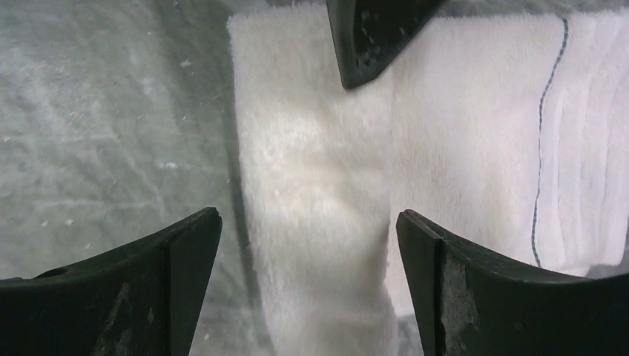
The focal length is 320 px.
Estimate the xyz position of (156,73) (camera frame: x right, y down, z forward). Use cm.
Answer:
(-7.3, -4.6, 14.3)

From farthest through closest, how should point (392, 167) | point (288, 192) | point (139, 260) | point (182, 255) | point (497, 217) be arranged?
point (497, 217), point (392, 167), point (288, 192), point (182, 255), point (139, 260)

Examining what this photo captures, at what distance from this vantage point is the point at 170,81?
145 millimetres

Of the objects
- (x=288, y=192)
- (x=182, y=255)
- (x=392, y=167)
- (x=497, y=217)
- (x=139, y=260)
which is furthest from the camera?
(x=497, y=217)

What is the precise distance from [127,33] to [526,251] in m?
0.235

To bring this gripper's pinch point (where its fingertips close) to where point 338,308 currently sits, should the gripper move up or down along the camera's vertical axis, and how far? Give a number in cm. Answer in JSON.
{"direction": "down", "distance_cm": 4.0}

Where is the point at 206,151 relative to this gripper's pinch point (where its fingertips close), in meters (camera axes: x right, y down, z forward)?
(-0.048, -0.031, 0.004)

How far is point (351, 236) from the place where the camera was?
0.132m

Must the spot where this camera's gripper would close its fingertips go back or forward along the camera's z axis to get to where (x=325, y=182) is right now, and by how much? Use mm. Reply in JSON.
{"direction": "back", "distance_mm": 22}

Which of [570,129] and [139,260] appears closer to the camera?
[139,260]

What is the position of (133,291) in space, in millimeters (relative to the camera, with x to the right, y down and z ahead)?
(-48, 29, 82)

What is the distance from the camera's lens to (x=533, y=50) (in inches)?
6.27

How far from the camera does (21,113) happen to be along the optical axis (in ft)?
0.436

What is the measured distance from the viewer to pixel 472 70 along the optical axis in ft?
0.516

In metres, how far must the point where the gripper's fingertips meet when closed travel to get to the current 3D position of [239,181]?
0.039

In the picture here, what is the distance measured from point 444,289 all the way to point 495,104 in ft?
0.375

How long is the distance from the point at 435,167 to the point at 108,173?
0.155 metres

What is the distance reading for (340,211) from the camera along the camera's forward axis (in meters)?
0.129

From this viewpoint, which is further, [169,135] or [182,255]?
[169,135]

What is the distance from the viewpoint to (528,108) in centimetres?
17.0

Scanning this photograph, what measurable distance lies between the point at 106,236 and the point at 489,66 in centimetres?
20.1

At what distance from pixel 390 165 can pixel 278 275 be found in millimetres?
71

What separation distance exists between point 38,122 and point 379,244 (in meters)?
0.154

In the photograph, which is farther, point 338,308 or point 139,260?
point 338,308

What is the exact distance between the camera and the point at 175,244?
104 mm

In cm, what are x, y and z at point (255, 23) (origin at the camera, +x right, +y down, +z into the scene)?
(-2.4, -5.8, 12.0)

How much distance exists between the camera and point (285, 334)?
0.487 feet
